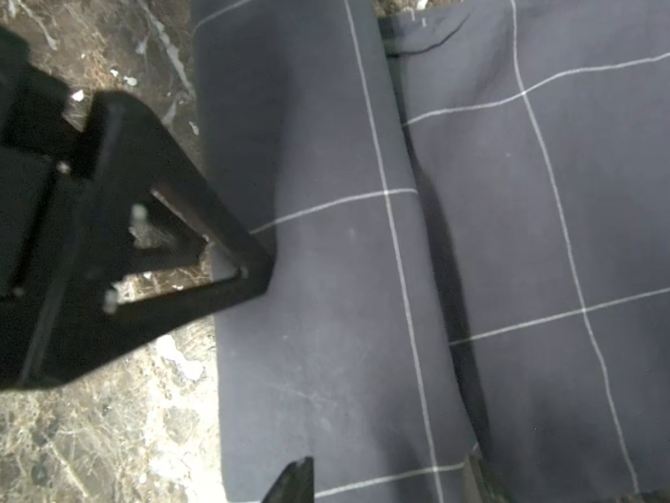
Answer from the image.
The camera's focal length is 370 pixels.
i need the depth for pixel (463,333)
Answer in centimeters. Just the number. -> 15.4
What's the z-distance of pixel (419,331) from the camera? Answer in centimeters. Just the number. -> 12.8
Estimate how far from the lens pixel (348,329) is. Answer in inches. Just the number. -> 5.2
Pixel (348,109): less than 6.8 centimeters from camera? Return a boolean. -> false
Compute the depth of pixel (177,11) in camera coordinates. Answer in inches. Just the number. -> 9.5
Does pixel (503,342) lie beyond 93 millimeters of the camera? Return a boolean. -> true
